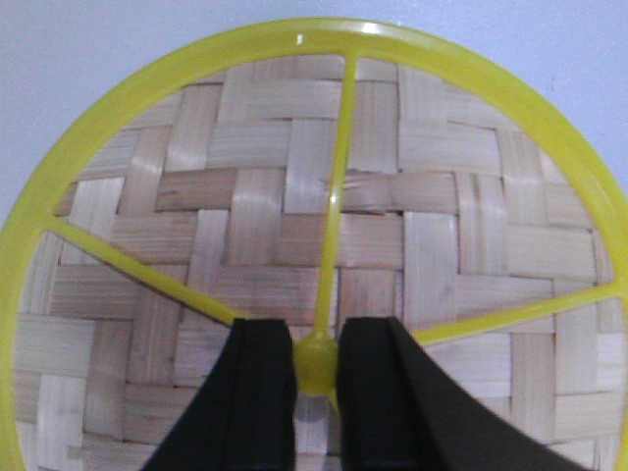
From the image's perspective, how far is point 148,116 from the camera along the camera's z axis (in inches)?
6.60

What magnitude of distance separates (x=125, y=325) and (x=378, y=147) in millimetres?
95

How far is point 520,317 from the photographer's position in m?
0.14

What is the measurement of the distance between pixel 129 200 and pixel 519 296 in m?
0.12

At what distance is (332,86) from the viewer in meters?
0.16

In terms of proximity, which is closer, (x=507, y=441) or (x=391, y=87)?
(x=507, y=441)

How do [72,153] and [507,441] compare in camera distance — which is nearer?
[507,441]

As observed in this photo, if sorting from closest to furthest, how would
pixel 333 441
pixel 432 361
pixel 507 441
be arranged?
1. pixel 507 441
2. pixel 432 361
3. pixel 333 441

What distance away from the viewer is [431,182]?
152 mm

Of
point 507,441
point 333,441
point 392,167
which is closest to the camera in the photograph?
point 507,441

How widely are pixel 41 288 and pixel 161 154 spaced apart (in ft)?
0.18

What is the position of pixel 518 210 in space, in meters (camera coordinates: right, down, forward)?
(0.066, -0.004, 0.154)

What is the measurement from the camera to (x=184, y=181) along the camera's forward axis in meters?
0.15

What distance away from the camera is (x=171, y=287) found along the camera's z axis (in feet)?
0.47

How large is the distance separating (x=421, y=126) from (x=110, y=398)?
127mm

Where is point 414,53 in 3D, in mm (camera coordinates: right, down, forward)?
(36, -60, 171)

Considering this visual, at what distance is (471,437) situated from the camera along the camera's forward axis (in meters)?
0.07

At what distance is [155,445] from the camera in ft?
0.47

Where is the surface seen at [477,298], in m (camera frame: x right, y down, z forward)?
(0.049, 0.022, 0.143)

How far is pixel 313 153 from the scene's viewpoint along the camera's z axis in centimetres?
15.3

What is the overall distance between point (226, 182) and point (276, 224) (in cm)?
2.2

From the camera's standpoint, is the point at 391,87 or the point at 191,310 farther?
the point at 391,87

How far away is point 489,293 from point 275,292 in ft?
0.21
